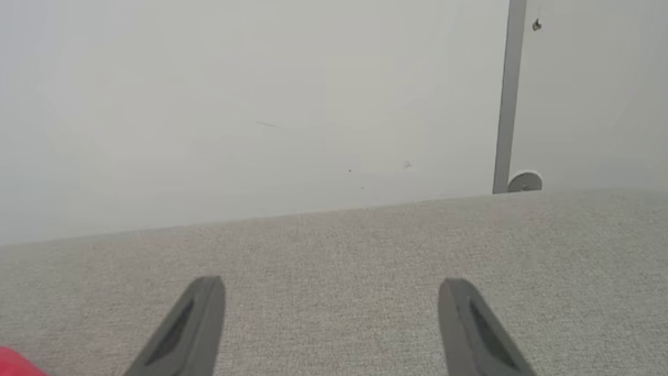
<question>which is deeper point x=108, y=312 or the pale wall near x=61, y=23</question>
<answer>That would be the pale wall near x=61, y=23.</answer>
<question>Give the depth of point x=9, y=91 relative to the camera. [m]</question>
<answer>That's 0.536 meters.</answer>
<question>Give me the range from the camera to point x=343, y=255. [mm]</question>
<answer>Roughly 375 millimeters from the viewpoint.</answer>
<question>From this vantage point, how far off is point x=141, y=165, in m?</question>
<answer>Around 0.586 meters.</answer>
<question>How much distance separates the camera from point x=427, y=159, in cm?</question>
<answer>The camera is 61.5 centimeters from point x=427, y=159.</answer>
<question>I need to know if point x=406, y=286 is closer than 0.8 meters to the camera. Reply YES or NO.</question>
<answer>YES</answer>
